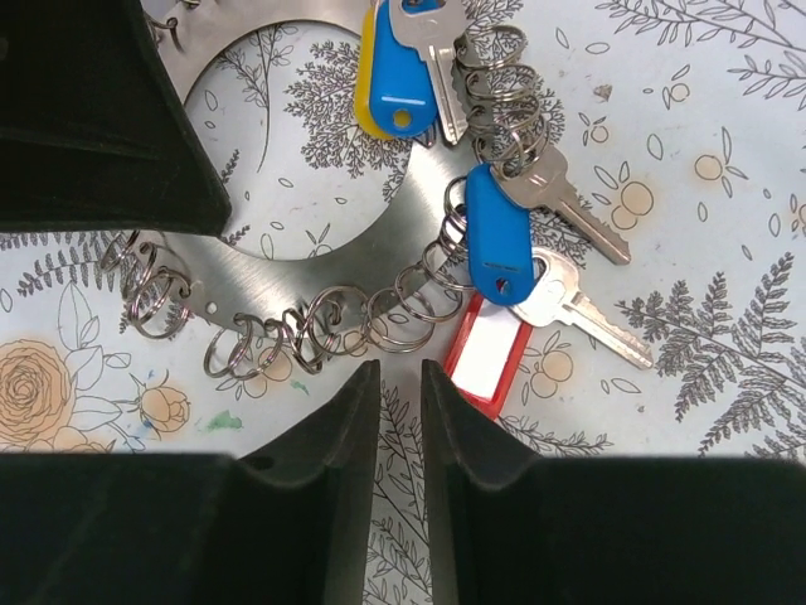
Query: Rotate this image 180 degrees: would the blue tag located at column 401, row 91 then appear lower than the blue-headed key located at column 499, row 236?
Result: yes
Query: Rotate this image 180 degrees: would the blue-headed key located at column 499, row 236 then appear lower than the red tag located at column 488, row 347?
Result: yes
